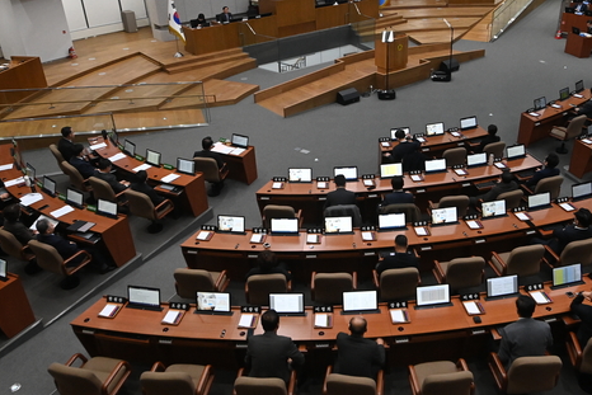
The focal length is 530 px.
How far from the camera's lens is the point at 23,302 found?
7026 millimetres

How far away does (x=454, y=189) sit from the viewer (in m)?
8.60

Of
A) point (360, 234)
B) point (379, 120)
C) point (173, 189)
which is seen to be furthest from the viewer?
point (379, 120)

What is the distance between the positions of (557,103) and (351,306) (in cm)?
826

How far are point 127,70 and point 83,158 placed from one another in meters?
6.00

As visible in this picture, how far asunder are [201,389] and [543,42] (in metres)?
16.8

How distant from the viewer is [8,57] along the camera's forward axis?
15674mm

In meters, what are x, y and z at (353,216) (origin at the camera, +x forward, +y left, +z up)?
(7.57, -0.84, -0.27)

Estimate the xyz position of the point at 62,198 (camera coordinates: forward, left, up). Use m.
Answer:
(8.78, 3.62, -0.01)

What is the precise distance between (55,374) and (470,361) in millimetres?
4338

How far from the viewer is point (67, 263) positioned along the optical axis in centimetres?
762

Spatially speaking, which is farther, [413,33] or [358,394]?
[413,33]

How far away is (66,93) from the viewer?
11.7 metres

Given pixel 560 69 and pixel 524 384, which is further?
pixel 560 69

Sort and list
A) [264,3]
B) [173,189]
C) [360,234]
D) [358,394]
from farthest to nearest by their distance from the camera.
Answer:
[264,3]
[173,189]
[360,234]
[358,394]

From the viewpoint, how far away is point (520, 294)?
235 inches

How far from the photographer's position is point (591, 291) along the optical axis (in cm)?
585

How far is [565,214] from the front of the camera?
7.29 m

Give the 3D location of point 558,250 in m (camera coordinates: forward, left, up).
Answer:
(6.78, -3.47, -0.71)

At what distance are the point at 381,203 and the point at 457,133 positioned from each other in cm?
340

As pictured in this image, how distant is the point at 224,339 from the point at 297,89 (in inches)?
384

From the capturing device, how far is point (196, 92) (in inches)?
501

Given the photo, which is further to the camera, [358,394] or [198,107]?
[198,107]
